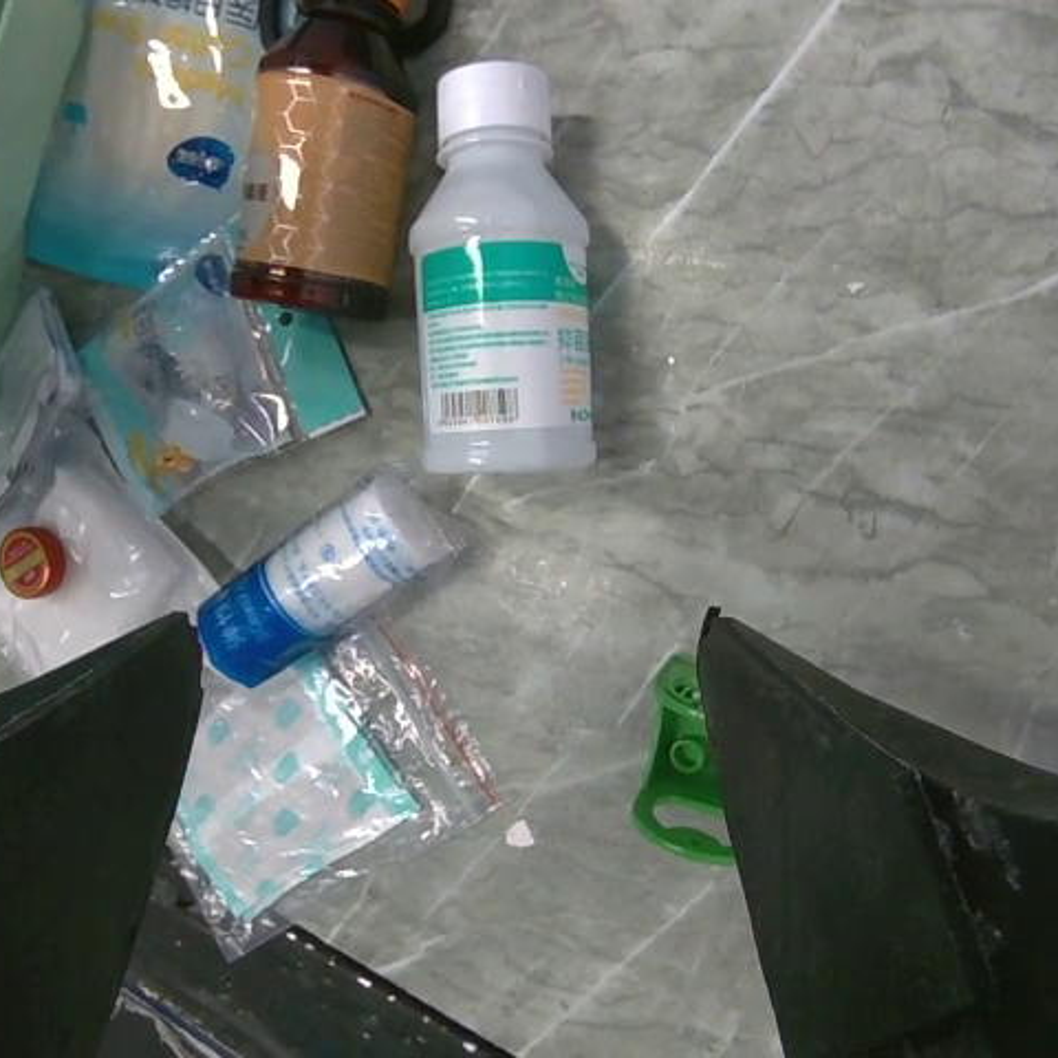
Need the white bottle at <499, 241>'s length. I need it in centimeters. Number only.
9.8
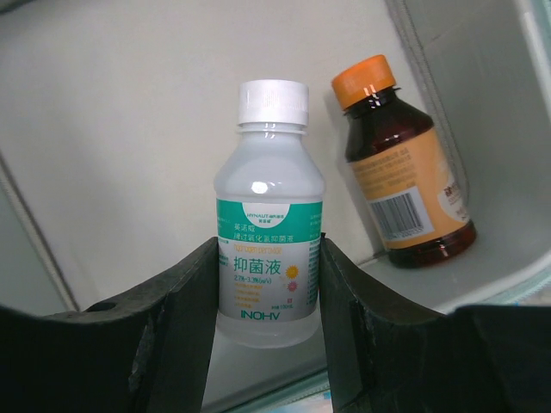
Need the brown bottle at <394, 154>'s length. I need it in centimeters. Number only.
10.0
